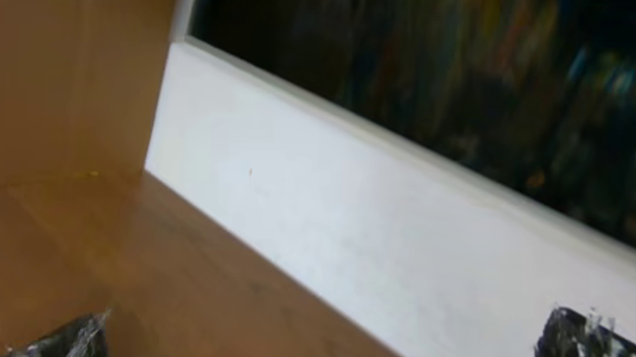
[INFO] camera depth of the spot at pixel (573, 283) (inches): 27.9
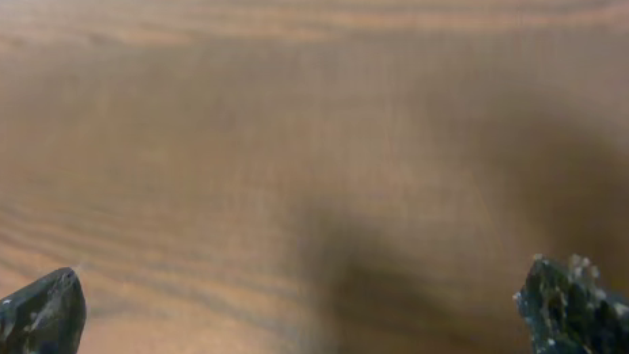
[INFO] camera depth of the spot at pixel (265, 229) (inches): 8.4
